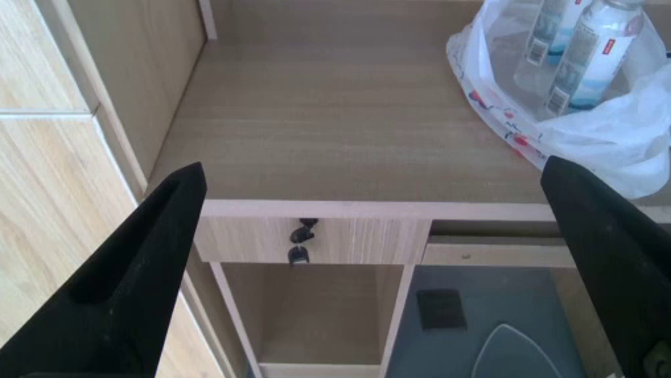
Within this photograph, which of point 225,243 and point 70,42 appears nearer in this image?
point 70,42

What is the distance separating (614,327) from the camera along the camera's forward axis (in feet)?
0.311

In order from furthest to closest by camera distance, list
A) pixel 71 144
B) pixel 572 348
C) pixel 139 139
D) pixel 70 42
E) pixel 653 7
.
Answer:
pixel 572 348
pixel 653 7
pixel 139 139
pixel 71 144
pixel 70 42

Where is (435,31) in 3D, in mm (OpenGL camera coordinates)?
(157, 249, -688)

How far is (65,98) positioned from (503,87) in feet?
1.596

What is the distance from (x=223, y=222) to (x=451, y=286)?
821mm

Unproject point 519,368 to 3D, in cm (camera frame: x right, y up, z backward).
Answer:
(44.1, -43.0, -103.5)

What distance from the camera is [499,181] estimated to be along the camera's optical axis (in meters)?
0.485

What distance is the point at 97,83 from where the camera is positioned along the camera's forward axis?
37.3 cm

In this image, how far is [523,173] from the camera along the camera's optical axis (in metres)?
0.494

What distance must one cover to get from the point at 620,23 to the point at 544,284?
2.978 ft

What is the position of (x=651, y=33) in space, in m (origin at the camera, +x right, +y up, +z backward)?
(0.364, 0.179, -0.502)

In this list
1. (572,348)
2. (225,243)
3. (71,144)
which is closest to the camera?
(71,144)

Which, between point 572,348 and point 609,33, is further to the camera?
point 572,348

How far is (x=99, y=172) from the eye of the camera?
1.407ft

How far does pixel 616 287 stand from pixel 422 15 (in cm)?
70.4

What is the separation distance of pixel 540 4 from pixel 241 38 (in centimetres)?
42.0

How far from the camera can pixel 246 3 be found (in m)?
0.732

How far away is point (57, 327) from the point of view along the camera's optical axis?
0.074 metres

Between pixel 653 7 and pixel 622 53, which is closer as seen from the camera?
pixel 622 53

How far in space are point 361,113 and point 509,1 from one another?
0.776 feet

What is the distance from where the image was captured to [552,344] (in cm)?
107.2

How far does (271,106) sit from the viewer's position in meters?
0.560
